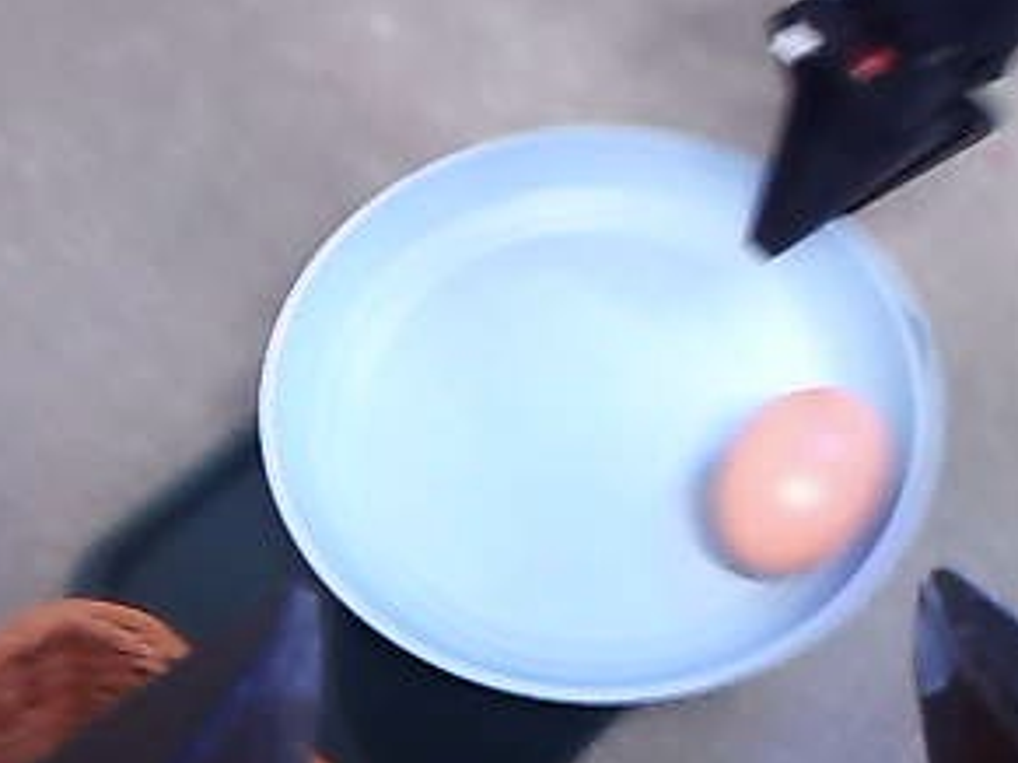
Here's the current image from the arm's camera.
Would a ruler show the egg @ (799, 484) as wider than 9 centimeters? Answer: no
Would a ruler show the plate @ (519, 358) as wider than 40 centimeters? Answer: no
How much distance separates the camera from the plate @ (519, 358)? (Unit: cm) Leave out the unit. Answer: 54.7
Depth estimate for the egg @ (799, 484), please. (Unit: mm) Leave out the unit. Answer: 481
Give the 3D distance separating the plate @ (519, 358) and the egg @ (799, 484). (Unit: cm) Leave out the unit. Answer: 11.6
